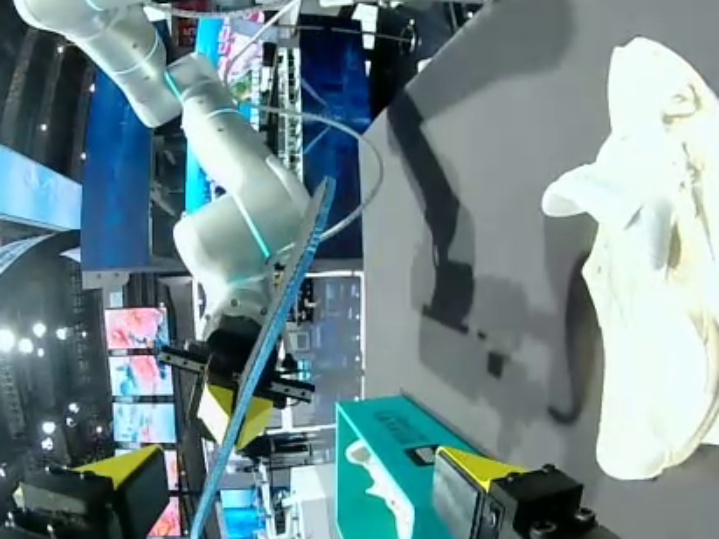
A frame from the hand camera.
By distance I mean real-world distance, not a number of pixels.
Length of the straight line joining the point at (27, 240) and the point at (509, 492)? Tell me briefly.
About 598.4 cm apart.
is the point at (509, 492) further away than 10 cm from cam
No.
The point at (294, 161) — depth? Tell me briefly.
It's roughly 235.5 cm from the lens.
From this vantage point, how far off is the point at (282, 382)? Tell me briefly.
It's 29.4 cm away.
